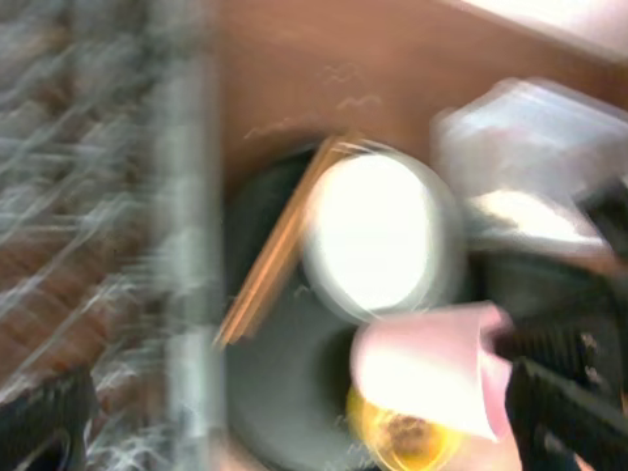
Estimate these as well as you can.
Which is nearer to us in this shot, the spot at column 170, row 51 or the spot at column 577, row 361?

the spot at column 577, row 361

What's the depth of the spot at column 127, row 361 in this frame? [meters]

0.333 meters

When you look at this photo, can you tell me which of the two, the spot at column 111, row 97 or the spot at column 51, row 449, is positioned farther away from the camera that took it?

the spot at column 111, row 97

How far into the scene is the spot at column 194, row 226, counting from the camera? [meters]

0.286 meters

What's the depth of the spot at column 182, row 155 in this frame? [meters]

0.311 meters

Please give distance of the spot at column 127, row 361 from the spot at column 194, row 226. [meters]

0.134 meters

